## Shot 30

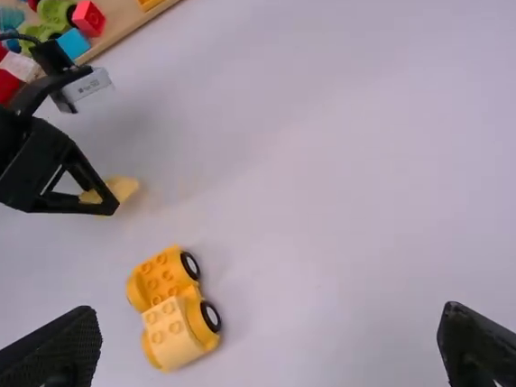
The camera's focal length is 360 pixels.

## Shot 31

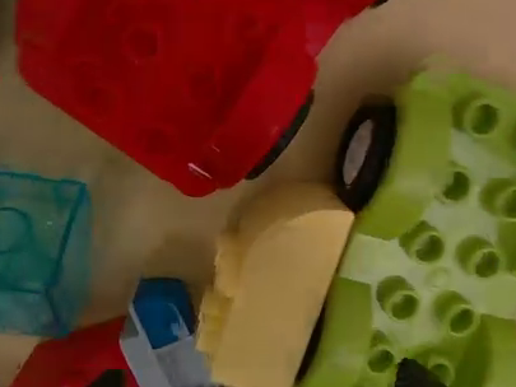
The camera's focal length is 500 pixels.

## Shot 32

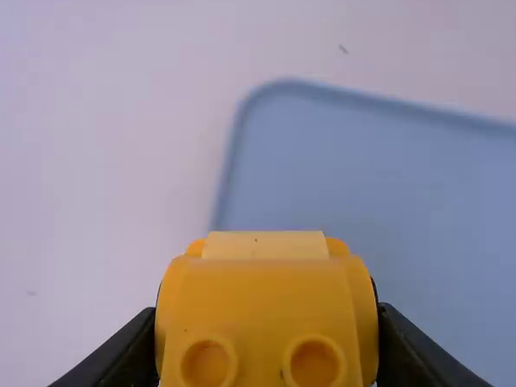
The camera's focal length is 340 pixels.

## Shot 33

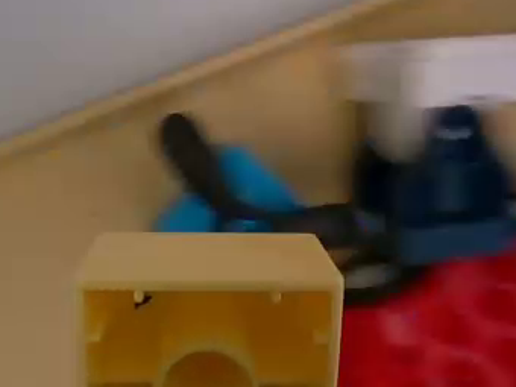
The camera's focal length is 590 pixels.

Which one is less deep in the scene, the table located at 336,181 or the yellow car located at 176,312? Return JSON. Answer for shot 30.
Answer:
{"result": "yellow car"}
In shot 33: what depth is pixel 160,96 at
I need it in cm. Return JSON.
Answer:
{"result_cm": 15.8}
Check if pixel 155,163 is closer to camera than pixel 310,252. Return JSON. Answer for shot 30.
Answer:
{"result": false}
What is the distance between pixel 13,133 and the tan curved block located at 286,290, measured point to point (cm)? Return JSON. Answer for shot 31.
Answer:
{"result_cm": 8.3}
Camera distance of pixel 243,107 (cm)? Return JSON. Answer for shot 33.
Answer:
{"result_cm": 16.5}
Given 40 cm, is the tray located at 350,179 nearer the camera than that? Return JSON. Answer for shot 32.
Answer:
{"result": true}
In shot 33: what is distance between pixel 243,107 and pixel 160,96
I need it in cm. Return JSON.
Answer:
{"result_cm": 2.3}
